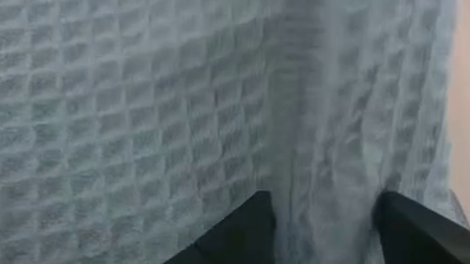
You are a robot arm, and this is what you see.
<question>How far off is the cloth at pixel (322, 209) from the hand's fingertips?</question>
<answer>around 0.8 cm</answer>
